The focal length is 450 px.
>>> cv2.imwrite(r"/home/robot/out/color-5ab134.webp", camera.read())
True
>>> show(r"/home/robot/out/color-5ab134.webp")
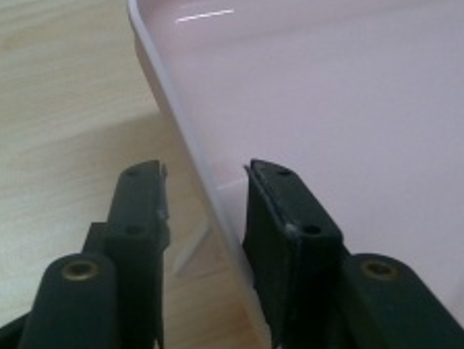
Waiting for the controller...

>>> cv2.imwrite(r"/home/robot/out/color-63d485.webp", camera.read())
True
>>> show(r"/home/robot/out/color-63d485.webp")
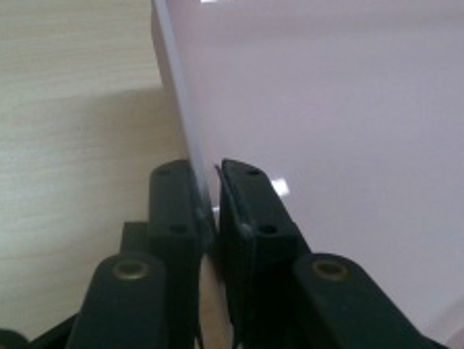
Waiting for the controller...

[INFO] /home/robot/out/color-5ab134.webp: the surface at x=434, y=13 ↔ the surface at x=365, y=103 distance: 63 mm.
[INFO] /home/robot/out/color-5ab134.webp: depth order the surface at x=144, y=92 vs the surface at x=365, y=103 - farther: The surface at x=144, y=92.
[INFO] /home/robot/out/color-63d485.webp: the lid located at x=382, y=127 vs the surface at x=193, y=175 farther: The lid located at x=382, y=127.
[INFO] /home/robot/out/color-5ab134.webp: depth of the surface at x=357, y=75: 198 mm.
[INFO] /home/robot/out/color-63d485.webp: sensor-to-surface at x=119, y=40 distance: 214 mm.
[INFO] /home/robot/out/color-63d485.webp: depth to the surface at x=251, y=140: 177 mm.
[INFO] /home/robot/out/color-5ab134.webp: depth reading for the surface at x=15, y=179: 195 mm.
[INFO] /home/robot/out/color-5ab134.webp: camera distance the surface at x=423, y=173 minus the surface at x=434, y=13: -29 mm.
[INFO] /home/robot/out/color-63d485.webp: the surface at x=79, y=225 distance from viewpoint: 197 mm.
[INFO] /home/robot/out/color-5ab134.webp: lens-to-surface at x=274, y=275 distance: 87 mm.
